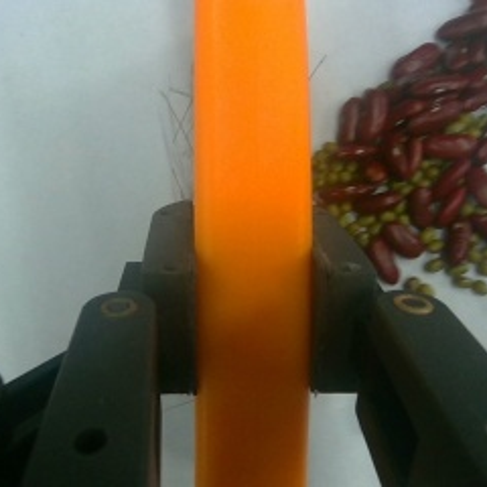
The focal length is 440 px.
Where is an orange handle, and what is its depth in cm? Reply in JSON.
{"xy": [252, 177], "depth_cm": 8.1}
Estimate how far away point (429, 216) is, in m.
0.138
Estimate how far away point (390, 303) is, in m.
0.073
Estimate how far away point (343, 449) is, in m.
0.141
